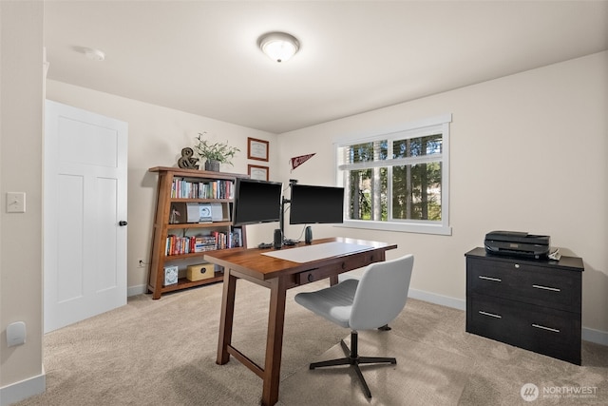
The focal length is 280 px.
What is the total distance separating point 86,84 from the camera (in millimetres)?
2939

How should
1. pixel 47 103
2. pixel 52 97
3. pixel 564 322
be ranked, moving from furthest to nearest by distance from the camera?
pixel 52 97
pixel 47 103
pixel 564 322

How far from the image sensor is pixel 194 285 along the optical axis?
11.9ft

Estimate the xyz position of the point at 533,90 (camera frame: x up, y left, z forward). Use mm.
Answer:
(1023, -2094, 2562)

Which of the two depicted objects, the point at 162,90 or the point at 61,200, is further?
the point at 162,90

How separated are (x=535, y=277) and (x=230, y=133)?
4.02 metres

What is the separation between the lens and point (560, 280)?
2.05 meters

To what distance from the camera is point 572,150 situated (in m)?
2.38

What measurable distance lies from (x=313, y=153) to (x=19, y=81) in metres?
3.34

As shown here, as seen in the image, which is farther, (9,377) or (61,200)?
(61,200)

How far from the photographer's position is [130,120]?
3.38 metres

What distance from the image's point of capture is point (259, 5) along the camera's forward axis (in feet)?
5.74

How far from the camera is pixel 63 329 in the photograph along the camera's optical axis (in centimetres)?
248

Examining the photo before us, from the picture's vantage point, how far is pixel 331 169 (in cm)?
418

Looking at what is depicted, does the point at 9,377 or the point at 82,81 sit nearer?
the point at 9,377

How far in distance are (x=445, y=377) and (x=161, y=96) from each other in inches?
149

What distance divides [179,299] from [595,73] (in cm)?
449

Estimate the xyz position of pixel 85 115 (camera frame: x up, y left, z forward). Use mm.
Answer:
(846, 2111, 2719)

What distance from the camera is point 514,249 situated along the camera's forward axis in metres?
2.30

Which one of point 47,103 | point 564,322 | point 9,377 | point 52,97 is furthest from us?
point 52,97

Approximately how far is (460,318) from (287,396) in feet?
6.49

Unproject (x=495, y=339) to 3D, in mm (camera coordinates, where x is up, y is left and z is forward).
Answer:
(-1126, -1575, 2311)

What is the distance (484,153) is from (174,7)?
116 inches
